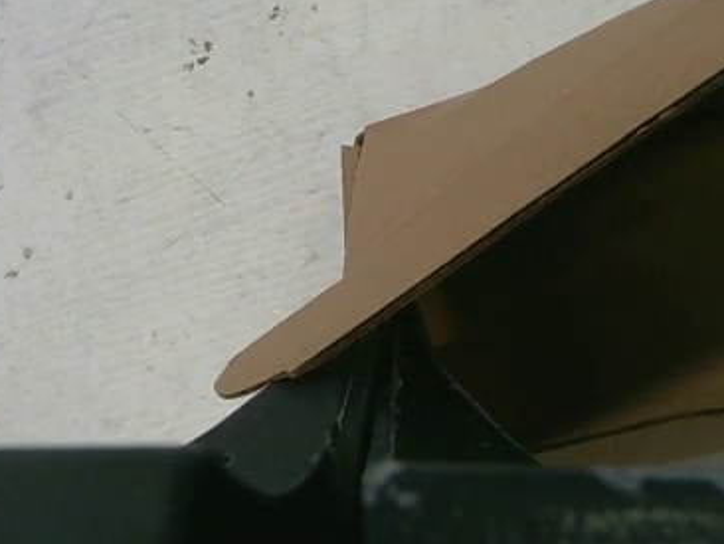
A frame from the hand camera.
<question>From this vantage point, how far off is the point at (590, 266)? Roughly is fine. Spell it out.</question>
<answer>Nineteen centimetres.</answer>
<question>Distance between the point at (501, 70) and the point at (90, 440) please
Roughly is fine. Spell it out.</question>
<answer>Fourteen centimetres.</answer>
<question>Say the depth of the point at (616, 6). Roughly is fine. Spell it out.</question>
<answer>Twenty-one centimetres.</answer>
<question>Any idea how far the point at (616, 6) is from the point at (88, 153)? Roughly is fine. Spell it out.</question>
<answer>Sixteen centimetres.</answer>
<question>How far from the camera would you say the point at (90, 440) is? Roughly is fine. Spell it out.</question>
<answer>Twenty centimetres.</answer>
<question>Need depth of the point at (88, 153) from the camera. Roughly is fine. Spell it out.</question>
<answer>Twenty-three centimetres.</answer>
